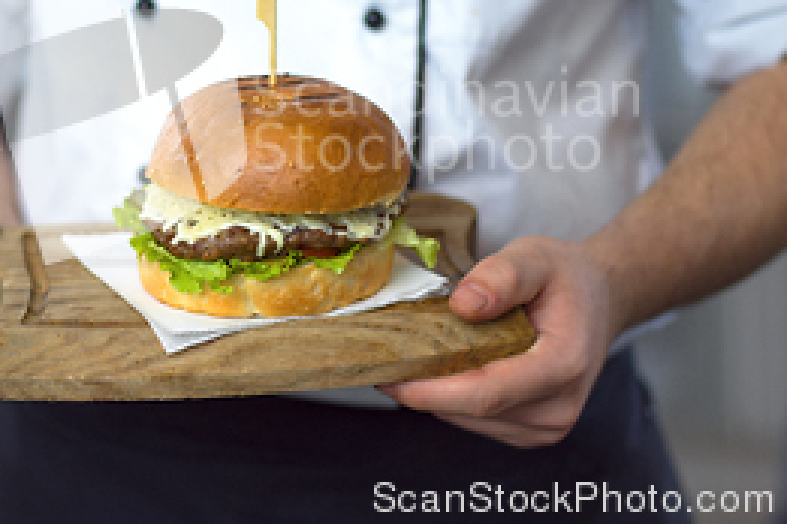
The picture puts the beef patty located at (251,242) at a depth of 29 inches.
The bottom bun located at (281,290) is at a depth of 29 inches.
The estimated depth of the burger located at (272,200) from the camera is 29 inches.
The Euclidean distance from the wooden cutting board located at (104,332) to the bottom bun located at (281,290) measures 3 inches.
The segment joining the beef patty located at (251,242) and the wooden skewer located at (269,16) has a length of 5 inches.
The picture puts the wooden cutting board located at (104,332) at a depth of 28 inches.
In camera coordinates, the wooden skewer located at (269,16) has a depth of 26 inches.
The distance from the camera to the sesame-free bun located at (281,149) is 28 inches.
